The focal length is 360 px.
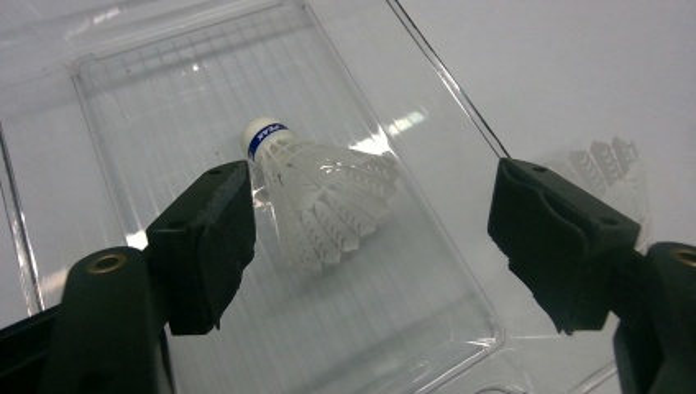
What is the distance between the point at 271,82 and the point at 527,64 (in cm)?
17.5

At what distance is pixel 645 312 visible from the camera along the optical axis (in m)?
0.06

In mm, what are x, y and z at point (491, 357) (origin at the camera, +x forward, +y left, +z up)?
(176, -71, -80)

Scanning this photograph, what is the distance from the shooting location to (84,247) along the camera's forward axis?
6.98 inches

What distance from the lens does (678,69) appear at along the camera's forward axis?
0.26 meters

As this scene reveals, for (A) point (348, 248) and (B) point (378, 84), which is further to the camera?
(B) point (378, 84)

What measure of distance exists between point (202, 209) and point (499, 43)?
24.8 centimetres

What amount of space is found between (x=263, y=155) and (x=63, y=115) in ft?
0.42

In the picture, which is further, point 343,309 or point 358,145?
point 358,145

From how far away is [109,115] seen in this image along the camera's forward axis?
0.20 m

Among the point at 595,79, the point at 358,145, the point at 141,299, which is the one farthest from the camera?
the point at 595,79

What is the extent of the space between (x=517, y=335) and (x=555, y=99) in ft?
0.51

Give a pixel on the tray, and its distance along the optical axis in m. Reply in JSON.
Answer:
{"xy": [148, 91], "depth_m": 0.211}

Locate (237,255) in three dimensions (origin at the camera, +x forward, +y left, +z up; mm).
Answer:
(89, 28, -14)

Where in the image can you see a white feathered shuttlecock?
(317, 191)

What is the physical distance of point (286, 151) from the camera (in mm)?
168

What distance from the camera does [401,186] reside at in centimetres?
20.4

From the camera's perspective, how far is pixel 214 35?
0.755ft

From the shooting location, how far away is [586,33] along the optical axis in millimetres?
262
